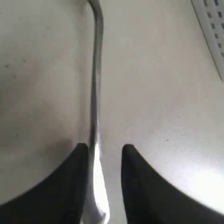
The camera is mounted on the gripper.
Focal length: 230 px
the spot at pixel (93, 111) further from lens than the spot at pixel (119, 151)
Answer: No.
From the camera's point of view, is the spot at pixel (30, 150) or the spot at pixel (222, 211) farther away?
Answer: The spot at pixel (222, 211) is further away.
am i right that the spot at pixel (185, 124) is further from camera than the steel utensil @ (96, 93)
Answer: Yes.
